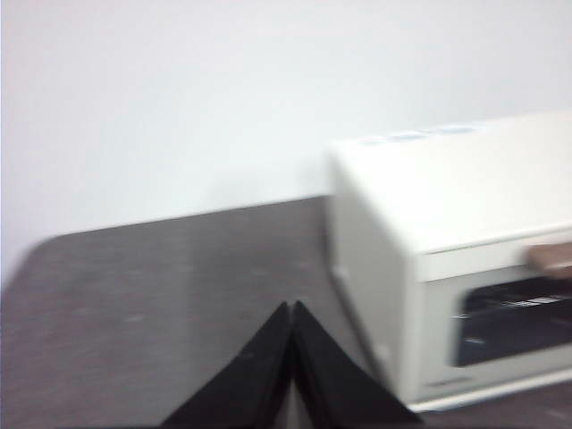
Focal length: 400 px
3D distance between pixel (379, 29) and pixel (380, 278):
468 millimetres
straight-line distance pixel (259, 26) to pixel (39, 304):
510 millimetres
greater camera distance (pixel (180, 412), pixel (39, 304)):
Pixel (39, 304)
